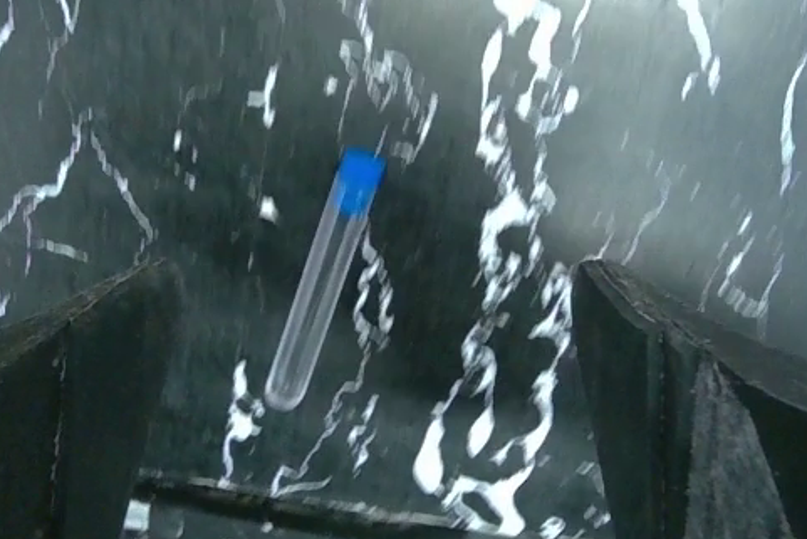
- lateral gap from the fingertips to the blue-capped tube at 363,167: Left: 0.006 meters.
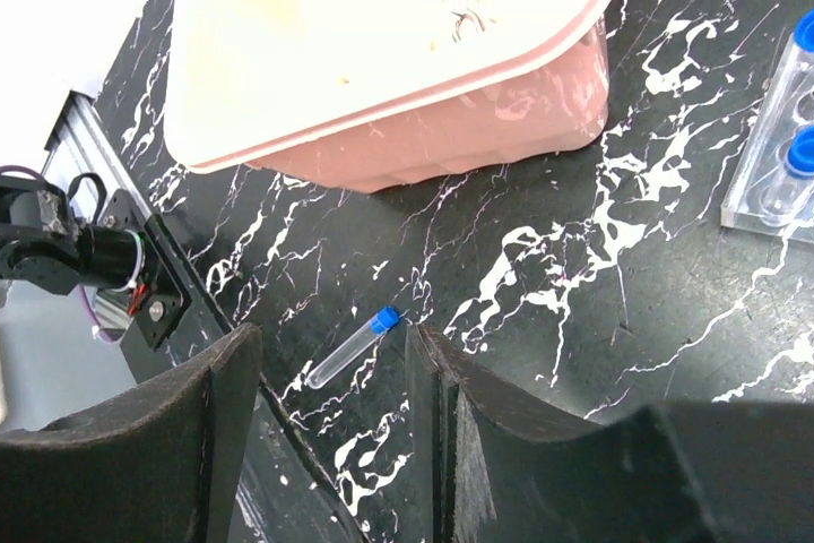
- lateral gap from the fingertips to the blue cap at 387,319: Right: 0.028 meters.
